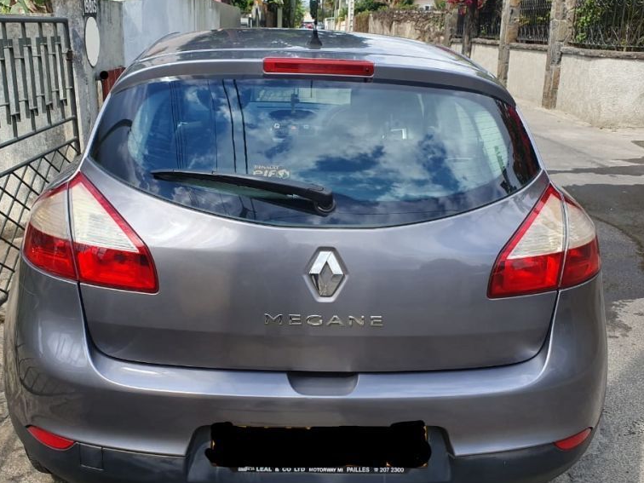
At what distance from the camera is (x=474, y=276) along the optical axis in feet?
6.79

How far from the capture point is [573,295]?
87.1 inches

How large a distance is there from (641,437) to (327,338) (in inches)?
76.2

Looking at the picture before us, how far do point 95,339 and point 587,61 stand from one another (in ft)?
42.9

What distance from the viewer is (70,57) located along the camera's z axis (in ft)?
17.6

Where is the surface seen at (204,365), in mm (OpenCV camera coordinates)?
(-335, 355, 2052)

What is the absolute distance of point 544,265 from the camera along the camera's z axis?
2.15m

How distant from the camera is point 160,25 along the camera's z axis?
9.02 meters

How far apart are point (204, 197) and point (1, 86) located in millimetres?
3948

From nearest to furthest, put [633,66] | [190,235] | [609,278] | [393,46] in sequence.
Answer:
[190,235]
[393,46]
[609,278]
[633,66]

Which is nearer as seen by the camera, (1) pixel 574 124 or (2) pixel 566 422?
(2) pixel 566 422

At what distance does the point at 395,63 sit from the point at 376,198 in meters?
0.52

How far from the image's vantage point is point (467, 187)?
86.5 inches

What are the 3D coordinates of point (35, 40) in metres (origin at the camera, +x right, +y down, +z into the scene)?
(-2.05, -1.44, 5.03)

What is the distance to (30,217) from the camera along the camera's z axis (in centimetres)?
228

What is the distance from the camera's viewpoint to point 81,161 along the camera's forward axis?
2.31m

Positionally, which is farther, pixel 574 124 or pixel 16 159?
pixel 574 124

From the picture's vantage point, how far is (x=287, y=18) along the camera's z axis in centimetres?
3824

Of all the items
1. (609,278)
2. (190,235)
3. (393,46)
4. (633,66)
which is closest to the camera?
(190,235)

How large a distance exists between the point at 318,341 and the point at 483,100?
3.27ft

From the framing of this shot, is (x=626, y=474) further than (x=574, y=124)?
No

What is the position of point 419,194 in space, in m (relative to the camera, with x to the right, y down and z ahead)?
(0.29, -0.14, 2.15)

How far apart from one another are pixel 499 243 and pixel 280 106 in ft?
2.61
